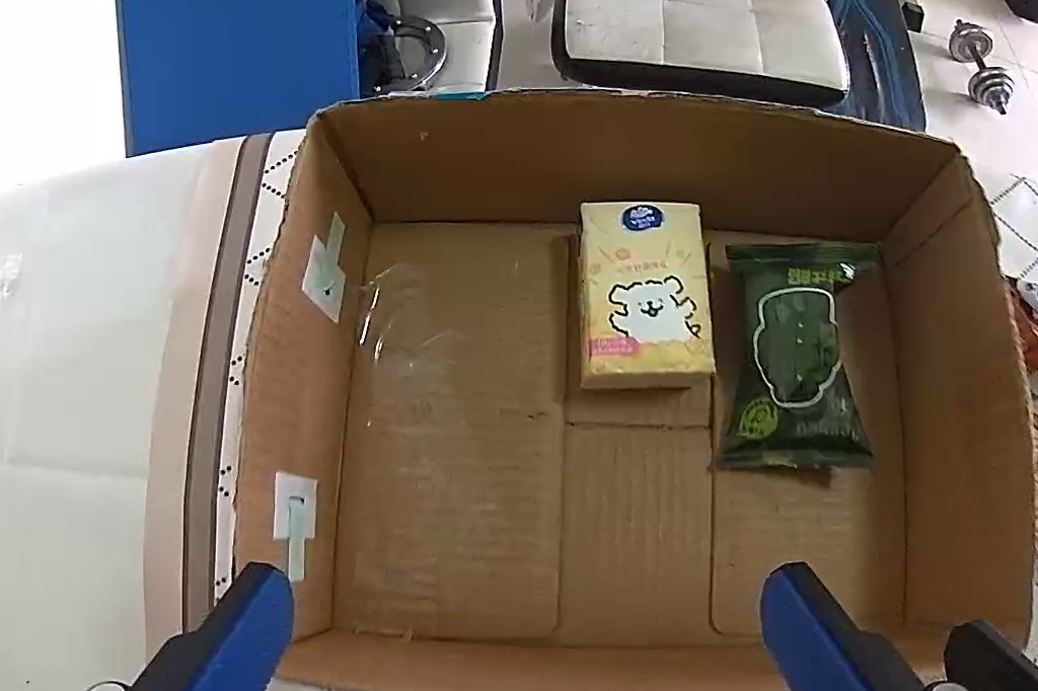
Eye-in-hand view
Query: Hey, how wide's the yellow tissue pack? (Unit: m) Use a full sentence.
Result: The span of the yellow tissue pack from edge to edge is 0.065 m.
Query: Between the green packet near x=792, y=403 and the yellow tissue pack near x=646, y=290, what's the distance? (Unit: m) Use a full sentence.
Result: In the real scene, the green packet near x=792, y=403 and the yellow tissue pack near x=646, y=290 are separated by 0.095 m, point to point.
